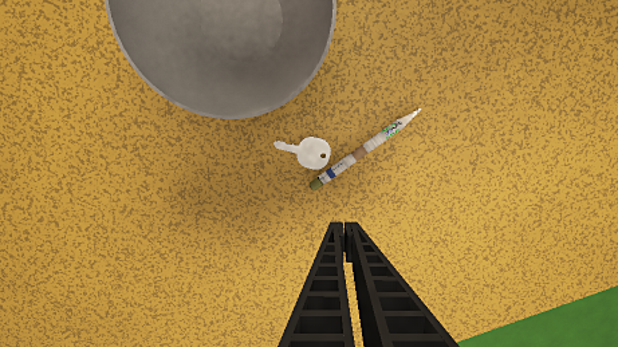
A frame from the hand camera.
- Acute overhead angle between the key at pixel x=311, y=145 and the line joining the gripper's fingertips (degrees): 14
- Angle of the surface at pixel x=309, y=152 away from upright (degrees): 90
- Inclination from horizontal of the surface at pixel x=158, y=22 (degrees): 52
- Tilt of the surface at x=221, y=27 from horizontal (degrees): 0
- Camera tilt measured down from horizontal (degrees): 73
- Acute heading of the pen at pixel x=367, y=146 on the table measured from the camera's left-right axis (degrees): 37
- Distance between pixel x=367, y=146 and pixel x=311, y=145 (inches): 1.6
